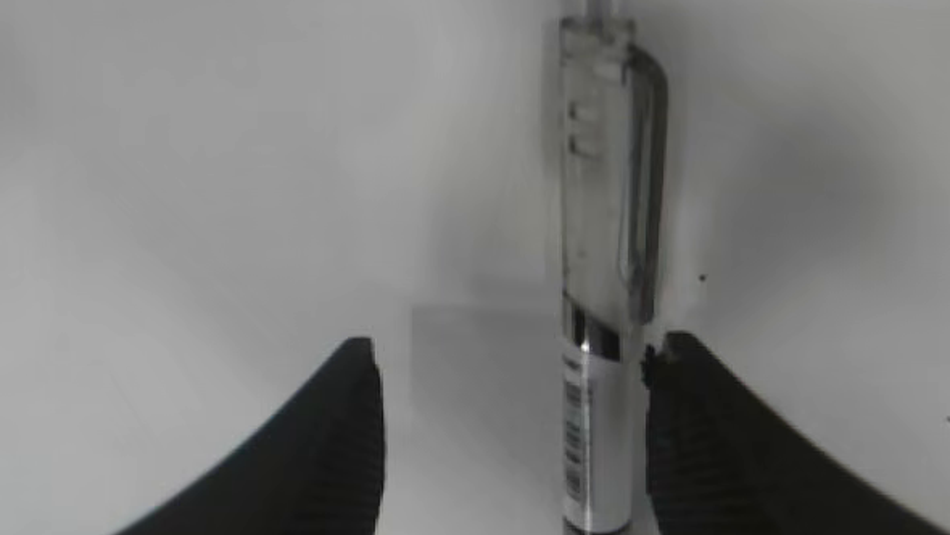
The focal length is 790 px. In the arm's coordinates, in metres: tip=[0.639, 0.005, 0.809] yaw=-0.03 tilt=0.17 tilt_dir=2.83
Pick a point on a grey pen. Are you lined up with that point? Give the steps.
Grey pen: at (614, 84)
Where the gripper would land: (521, 318)
Error right in the picture ≈ 0.014 m
Error up in the picture ≈ 0.041 m
Picture right, in the arm's axes = (cos(yaw), sin(yaw)) = (cos(-0.03), sin(-0.03)) = (1.000, -0.030)
Picture up, in the arm's axes = (-sin(yaw), cos(yaw)) = (0.030, 1.000)
Move = error right × picture right + error up × picture up = 0.014 × (1.000, -0.030) + 0.041 × (0.030, 1.000) = (0.015, 0.041) m
New position = tip + move = (0.639, 0.005) + (0.015, 0.041) = (0.654, 0.046) m
Length of the move = √(0.015² + 0.041²) = 0.044 m
Lined up (within 0.02 m)? 0.044 ≥ 0.02, so no
